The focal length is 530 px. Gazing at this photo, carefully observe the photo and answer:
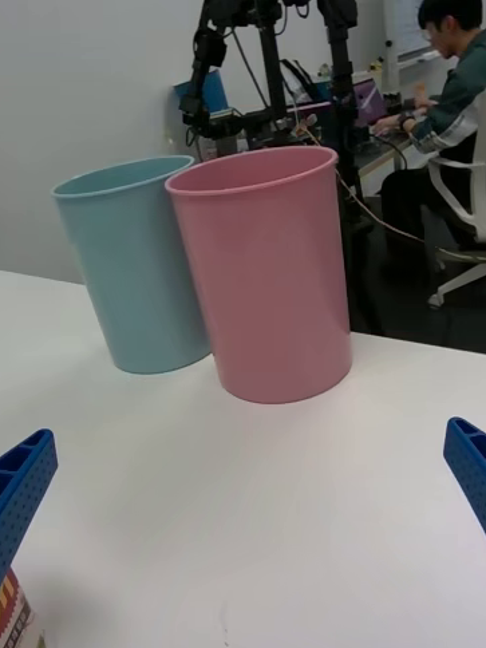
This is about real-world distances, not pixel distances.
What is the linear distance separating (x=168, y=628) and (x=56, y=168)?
1667 millimetres

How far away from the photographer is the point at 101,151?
186.2cm

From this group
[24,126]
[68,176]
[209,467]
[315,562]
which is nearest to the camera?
[315,562]

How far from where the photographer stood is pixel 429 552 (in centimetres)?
35.4

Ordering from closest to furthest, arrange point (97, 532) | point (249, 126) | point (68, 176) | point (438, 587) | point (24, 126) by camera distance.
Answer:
point (438, 587) → point (97, 532) → point (249, 126) → point (24, 126) → point (68, 176)

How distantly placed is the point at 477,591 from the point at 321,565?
96 mm

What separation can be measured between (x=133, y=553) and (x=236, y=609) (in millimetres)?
95

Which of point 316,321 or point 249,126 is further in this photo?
point 249,126

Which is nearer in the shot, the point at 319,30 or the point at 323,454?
the point at 323,454

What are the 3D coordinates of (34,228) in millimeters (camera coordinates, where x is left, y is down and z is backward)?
(684, -316, -1707)

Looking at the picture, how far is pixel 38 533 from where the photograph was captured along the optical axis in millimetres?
434

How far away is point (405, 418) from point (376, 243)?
2.76 meters

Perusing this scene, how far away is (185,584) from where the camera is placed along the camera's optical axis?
1.210ft

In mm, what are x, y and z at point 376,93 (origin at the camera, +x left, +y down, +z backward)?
(-658, -1136, -2501)

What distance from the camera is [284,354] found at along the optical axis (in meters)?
0.50

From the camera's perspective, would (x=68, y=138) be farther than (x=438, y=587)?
Yes

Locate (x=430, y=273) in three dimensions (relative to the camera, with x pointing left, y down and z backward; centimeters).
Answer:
(-93.2, -25.3, -259.4)

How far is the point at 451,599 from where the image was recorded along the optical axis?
12.75 inches

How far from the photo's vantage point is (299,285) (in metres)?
0.47

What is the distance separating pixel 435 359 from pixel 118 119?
1.70 metres

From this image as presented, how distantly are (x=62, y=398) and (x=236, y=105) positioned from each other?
2151 mm

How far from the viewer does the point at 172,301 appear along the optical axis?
0.59 metres

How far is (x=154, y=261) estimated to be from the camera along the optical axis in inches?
22.01
